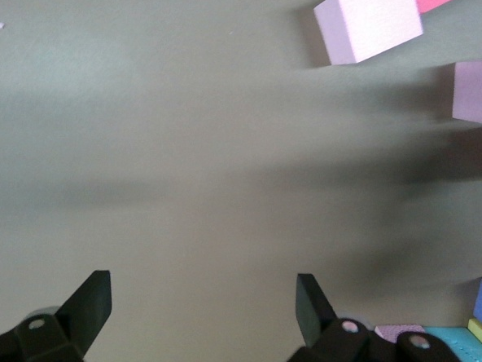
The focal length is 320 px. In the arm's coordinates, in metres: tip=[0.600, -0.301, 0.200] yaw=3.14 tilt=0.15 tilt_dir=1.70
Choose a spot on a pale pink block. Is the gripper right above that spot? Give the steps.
Pale pink block: at (370, 17)
Where the gripper would land: (211, 181)
Offset right in the image ≈ 0.143 m
Offset up in the image ≈ 0.159 m
Image right, in the arm's axes = (cos(yaw), sin(yaw)) = (cos(3.14), sin(3.14)) = (-1.000, 0.002)
Image up, in the arm's axes = (-sin(yaw), cos(yaw)) = (-0.002, -1.000)
Move = offset right · image right + offset up · image up = 0.143 · (-1.000, 0.002) + 0.159 · (-0.002, -1.000) = (-0.143, -0.159) m
Target = tip + move = (0.600, -0.301) + (-0.143, -0.159) = (0.457, -0.460) m
Length of the move = √((-0.143)² + (-0.159)²) = 0.214 m
Lined up (within 0.02 m)? 0.214 ≥ 0.02, so no
